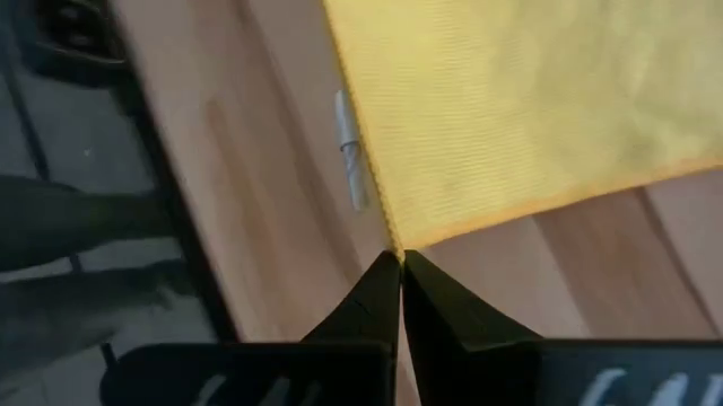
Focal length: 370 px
Question: What's the distance from my viewpoint to point <691, 18>? Measure in millimeters. Number only.
Answer: 139

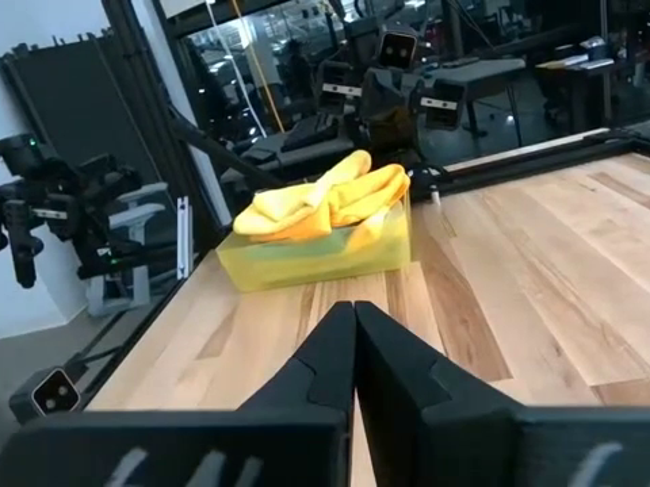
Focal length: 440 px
Question: What's the distance from my viewpoint to point <358, 96>? Measure in millimeters. Number only.
Answer: 557

